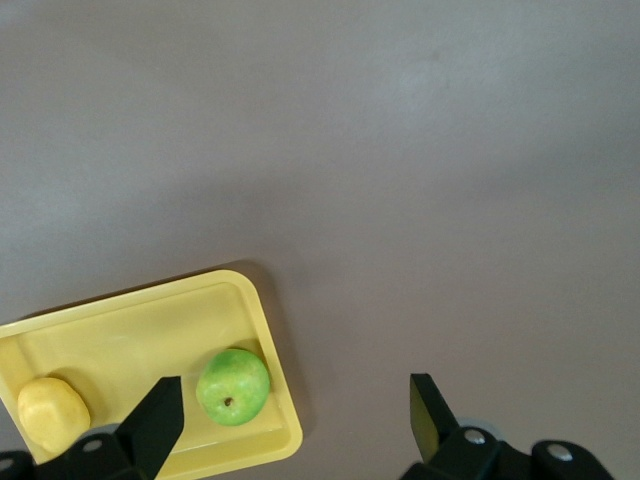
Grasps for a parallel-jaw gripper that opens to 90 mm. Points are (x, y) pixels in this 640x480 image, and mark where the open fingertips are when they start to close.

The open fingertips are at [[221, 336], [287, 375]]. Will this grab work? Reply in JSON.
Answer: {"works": false, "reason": "slips"}

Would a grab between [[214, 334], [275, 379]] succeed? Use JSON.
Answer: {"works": false, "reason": "slips"}

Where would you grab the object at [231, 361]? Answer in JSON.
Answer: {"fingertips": [[197, 372], [272, 393]]}

